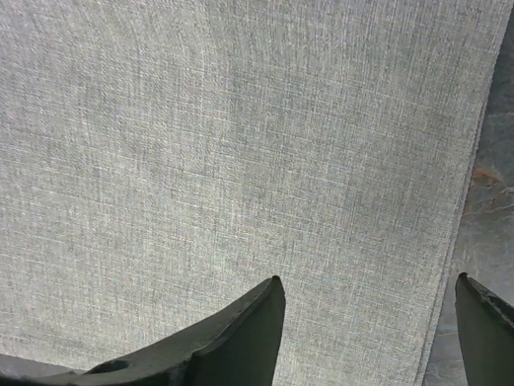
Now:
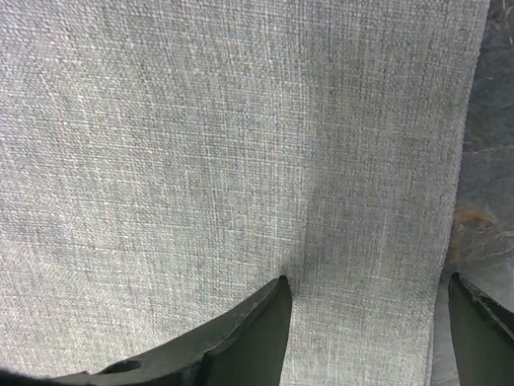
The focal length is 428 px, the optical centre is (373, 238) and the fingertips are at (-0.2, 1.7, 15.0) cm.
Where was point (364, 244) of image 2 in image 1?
[393, 193]
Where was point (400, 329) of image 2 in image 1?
[413, 277]
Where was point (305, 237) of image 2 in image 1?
[348, 181]
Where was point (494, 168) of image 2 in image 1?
[497, 131]
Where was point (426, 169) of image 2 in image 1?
[449, 141]
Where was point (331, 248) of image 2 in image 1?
[368, 193]
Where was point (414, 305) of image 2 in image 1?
[427, 257]
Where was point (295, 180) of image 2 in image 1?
[348, 134]
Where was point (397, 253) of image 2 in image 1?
[417, 205]
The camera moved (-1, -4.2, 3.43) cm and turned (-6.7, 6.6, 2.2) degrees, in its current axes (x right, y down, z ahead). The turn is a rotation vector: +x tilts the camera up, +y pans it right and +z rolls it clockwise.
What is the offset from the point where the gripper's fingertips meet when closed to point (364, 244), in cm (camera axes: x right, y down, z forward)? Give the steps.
Same point in image 1: (393, 193)
Lens distortion: small
Without the rotation = (393, 193) rotated by (6.7, -6.6, -2.2) degrees = (341, 142)
Disparity in y = 142 − 244 = -102 px
Pixels from centre = 142 − 238 = -96 px
Depth = (focal length × move down − pixels from centre × move ahead) / disparity = (428 × (-4.2) − (-96) × 3.43) / (-102) = (-1797.6 − (-329.28)) / (-102) = -1468.32 / (-102) = 14.4 cm
Right of the camera = (x − centre x) × depth / focal length = (364 − 373) × 14.4 / 428 = -0.3 cm
Down from the camera = (y − centre y) × depth / focal length = (244 − 238) × 14.4 / 428 = 0.2 cm
Offset = (right, down, depth) − fingertips = (-0.3, 0.2, 14.4) − (-0.2, 1.7, 15.0) = (-0.1, -1.5, -0.6) cm
Between the fingers? maybe
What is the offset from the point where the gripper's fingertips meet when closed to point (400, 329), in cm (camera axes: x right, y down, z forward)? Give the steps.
Same point in image 1: (413, 277)
Lens distortion: small
Without the rotation = (413, 277) rotated by (6.7, -6.6, -2.2) degrees = (364, 226)
Disparity in y = 226 − 329 = -103 px
Pixels from centre = 226 − 238 = -12 px
Depth = (focal length × move down − pixels from centre × move ahead) / disparity = (428 × (-4.2) − (-12) × 3.43) / (-103) = (-1797.6 − (-41.16)) / (-103) = -1756.44 / (-103) = 17.1 cm
Right of the camera = (x − centre x) × depth / focal length = (400 − 373) × 17.1 / 428 = 1.1 cm
Down from the camera = (y − centre y) × depth / focal length = (329 − 238) × 17.1 / 428 = 3.6 cm
Offset = (right, down, depth) − fingertips = (1.1, 3.6, 17.1) − (-0.2, 1.7, 15.0) = (1.3, 1.9, 2.1) cm
Between the fingers? no
